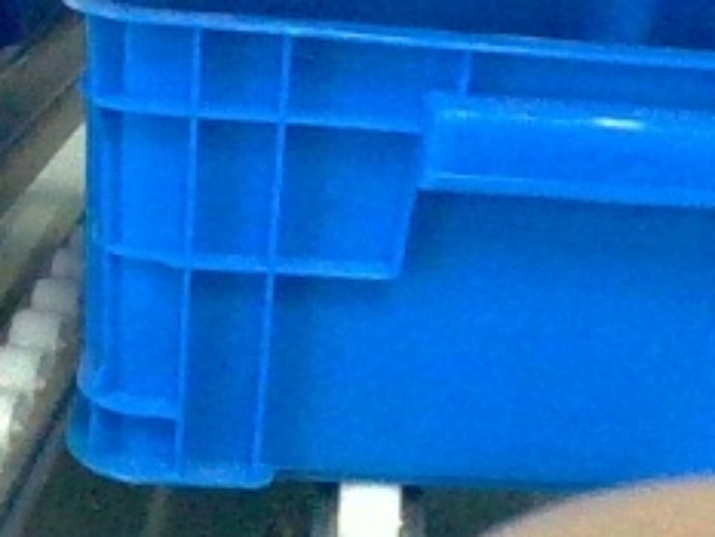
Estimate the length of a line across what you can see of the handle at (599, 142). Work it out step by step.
Real size ≈ 2.8 cm
Edge pixels: (595, 199), (602, 104)
Size in the image = sqrt((602 - 595)^2 + (199 - 104)^2) = 95 px
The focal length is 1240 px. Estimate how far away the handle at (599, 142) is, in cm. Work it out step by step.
Distance from the camera = focal length * real size / size in the image = 1240 * 2.8 / 95 = 36.5 cm
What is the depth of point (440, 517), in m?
0.449
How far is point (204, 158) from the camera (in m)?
0.376
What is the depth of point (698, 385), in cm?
41.2
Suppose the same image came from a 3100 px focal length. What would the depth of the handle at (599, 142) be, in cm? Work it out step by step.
Distance from the camera = focal length * real size / size in the image = 3100 * 2.8 / 95 = 91.4 cm
